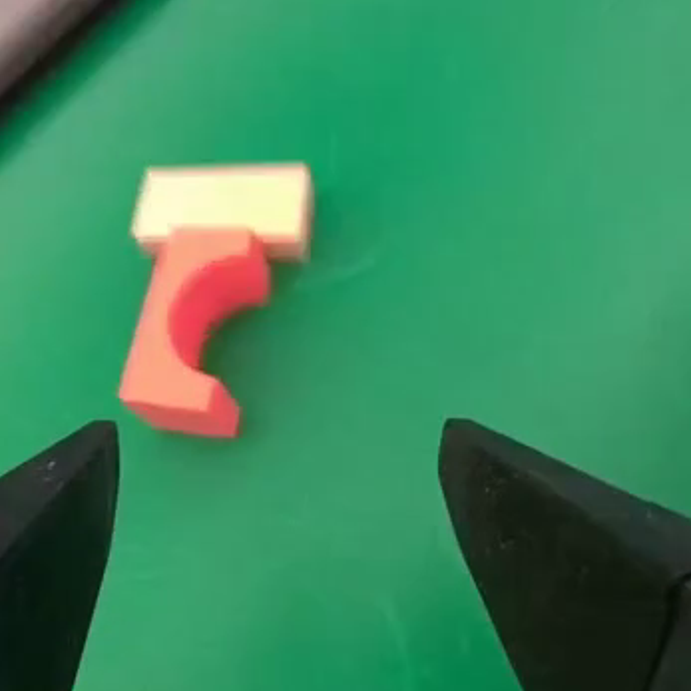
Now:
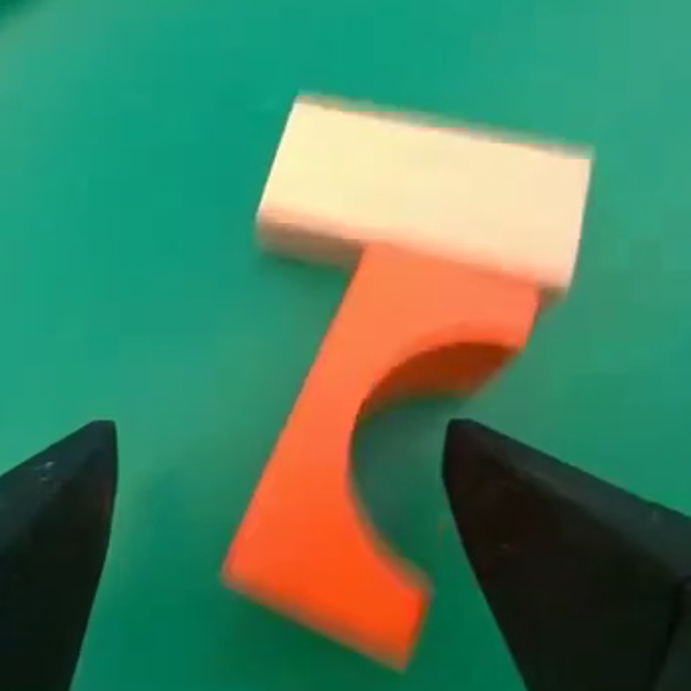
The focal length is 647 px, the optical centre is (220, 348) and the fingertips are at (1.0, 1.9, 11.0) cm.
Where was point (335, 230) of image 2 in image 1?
[168, 231]
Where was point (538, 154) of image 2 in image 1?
[274, 175]
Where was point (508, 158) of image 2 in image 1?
[258, 180]
